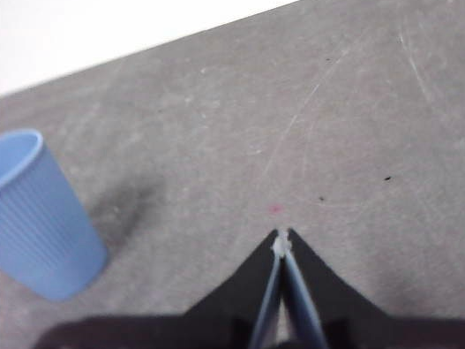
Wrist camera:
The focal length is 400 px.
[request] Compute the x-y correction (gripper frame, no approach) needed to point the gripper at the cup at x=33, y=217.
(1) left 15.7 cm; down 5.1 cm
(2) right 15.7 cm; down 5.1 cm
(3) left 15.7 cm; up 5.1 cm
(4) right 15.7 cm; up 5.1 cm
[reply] (1)
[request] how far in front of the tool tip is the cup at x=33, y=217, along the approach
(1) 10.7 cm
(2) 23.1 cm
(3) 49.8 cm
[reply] (1)
